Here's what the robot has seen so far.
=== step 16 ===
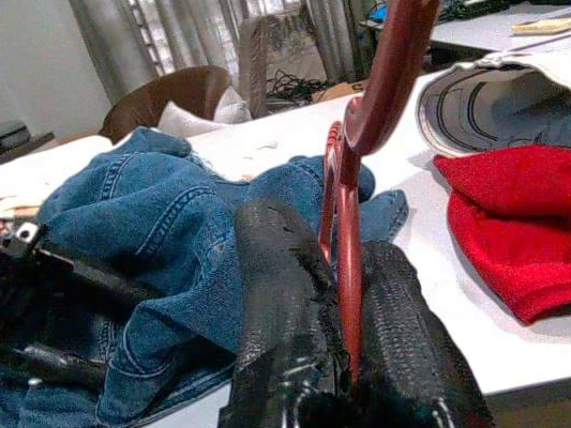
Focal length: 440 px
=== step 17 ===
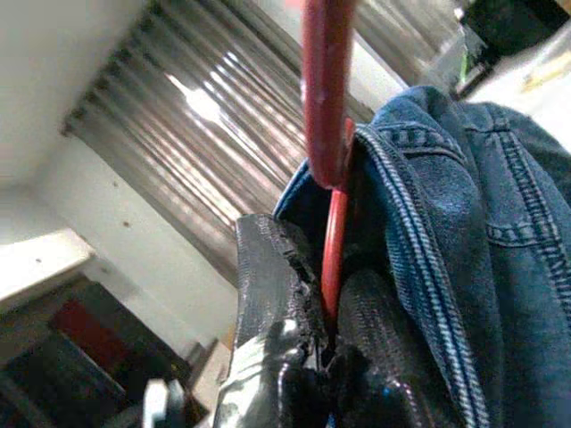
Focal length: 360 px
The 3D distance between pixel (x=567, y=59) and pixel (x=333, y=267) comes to 38.8 inches.
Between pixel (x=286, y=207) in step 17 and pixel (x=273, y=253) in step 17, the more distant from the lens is pixel (x=286, y=207) in step 17.
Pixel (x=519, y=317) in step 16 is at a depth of 8.9 inches.
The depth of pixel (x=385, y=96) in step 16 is 2.4 inches.
